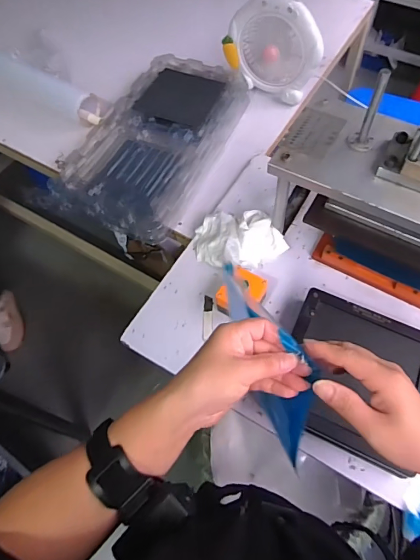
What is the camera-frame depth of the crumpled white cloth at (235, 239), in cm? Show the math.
Edge pixels: (192, 242), (284, 238)
Actual span across the view ≈ 19.1 cm
Apparent span = √((284 − 192)² + (242 − 238)²) = 92 px
Focal length ≈ 400 px
Distance = focal length × actual span ÷ apparent span = 400 × 19.1 ÷ 92 = 83.0 cm
